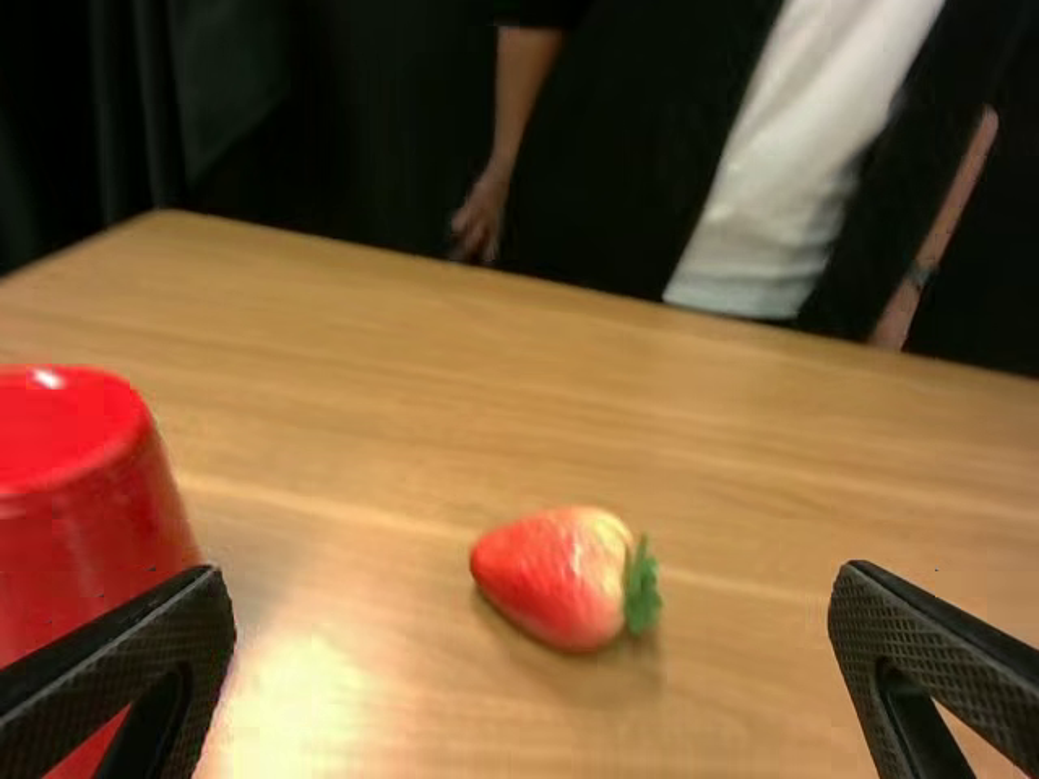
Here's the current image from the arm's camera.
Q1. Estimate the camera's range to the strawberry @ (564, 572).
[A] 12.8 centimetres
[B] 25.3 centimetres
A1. B

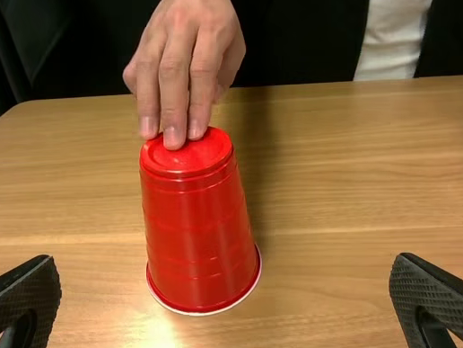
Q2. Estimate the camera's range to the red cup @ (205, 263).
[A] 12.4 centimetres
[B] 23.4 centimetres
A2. B

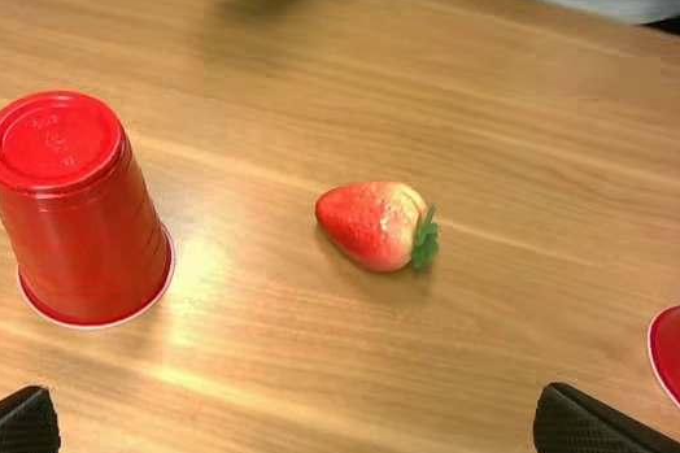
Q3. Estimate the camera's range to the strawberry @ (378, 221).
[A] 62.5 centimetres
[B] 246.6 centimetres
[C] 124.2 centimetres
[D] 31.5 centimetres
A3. D

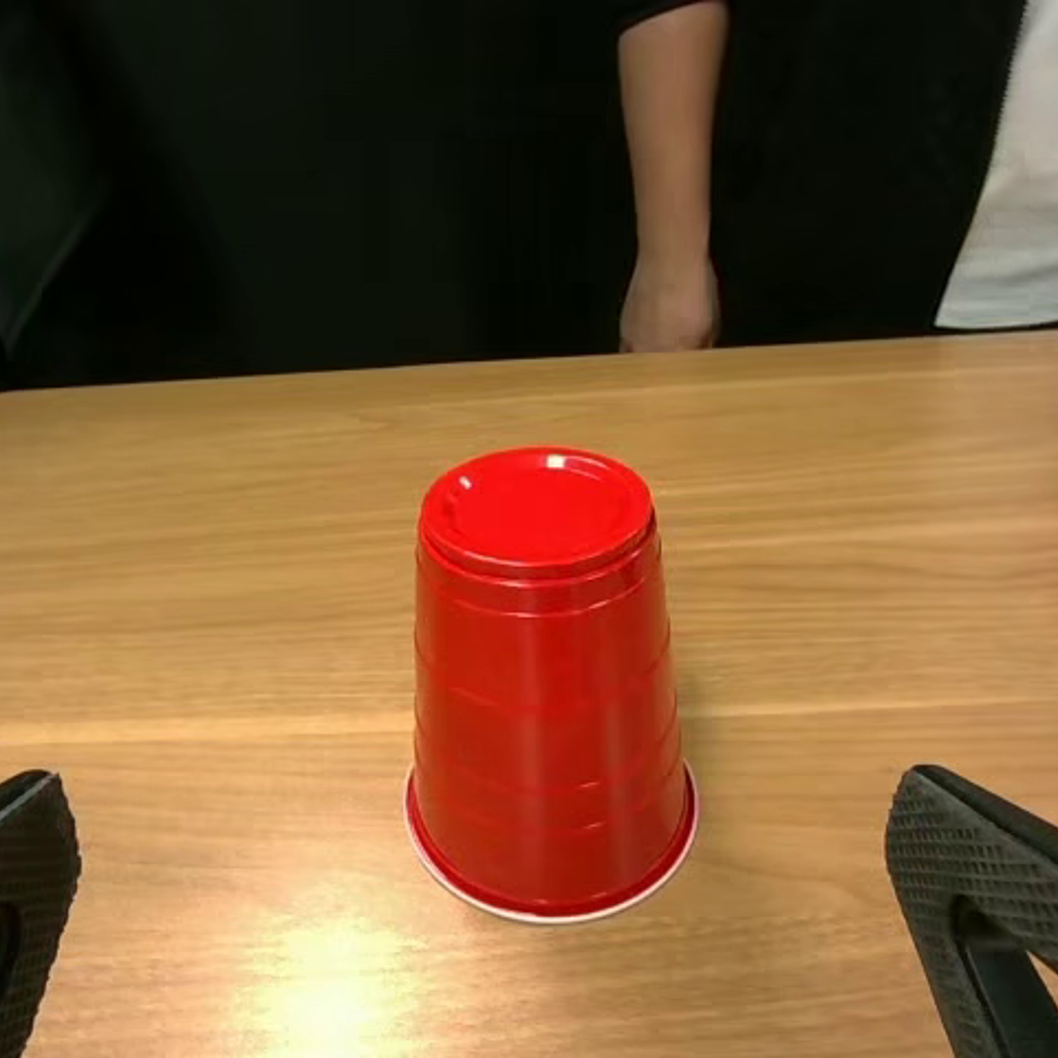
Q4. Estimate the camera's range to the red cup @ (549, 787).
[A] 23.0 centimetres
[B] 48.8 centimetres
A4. A

